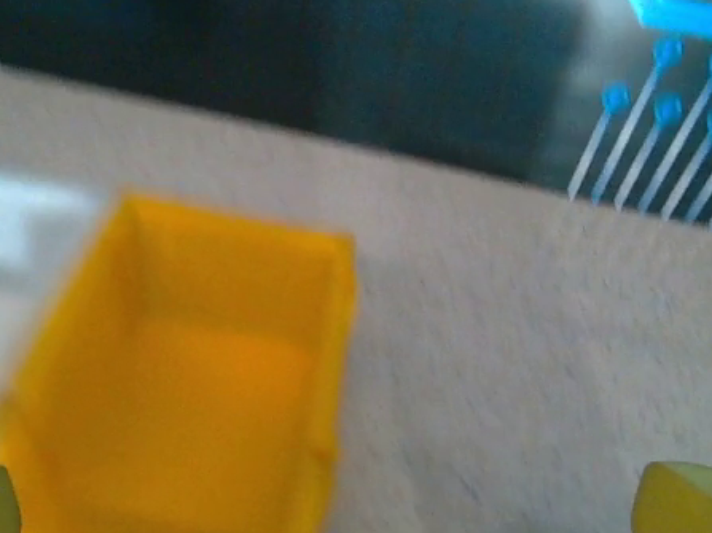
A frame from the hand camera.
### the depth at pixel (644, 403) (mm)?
approx. 361 mm

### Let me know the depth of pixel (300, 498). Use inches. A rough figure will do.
approx. 8 in

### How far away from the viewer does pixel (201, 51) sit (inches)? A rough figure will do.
approx. 19 in

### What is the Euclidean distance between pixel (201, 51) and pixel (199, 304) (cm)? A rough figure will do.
approx. 24 cm

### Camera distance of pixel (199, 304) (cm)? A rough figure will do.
approx. 34 cm

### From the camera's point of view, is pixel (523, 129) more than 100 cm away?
no

